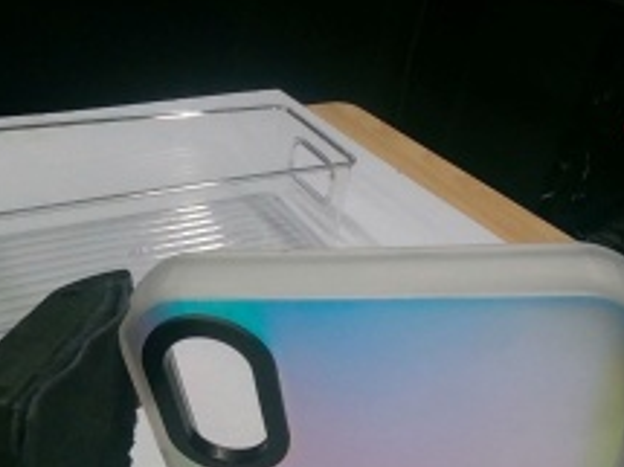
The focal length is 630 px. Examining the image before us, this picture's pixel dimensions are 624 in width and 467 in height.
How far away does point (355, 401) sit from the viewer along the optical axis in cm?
8.0

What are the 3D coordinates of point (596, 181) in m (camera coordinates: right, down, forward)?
(0.836, -0.153, 1.849)

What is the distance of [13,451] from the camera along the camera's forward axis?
0.200ft

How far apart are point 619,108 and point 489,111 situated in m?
0.503

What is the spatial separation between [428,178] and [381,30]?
0.927 m

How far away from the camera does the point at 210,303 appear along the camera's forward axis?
0.075 m

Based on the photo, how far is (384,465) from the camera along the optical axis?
0.279 ft

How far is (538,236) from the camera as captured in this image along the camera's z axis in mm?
531

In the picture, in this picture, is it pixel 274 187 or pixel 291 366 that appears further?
pixel 274 187

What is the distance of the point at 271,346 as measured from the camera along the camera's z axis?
7.7 cm

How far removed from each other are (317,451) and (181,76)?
1.229 m

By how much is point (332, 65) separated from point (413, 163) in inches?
34.47

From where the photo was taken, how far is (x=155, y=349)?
0.079 metres

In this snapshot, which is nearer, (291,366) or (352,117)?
(291,366)

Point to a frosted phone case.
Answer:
(401, 427)

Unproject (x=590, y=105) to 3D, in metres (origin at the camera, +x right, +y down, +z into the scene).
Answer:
(0.722, -0.330, 1.640)

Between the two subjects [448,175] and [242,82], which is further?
[242,82]

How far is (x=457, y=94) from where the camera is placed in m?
1.521
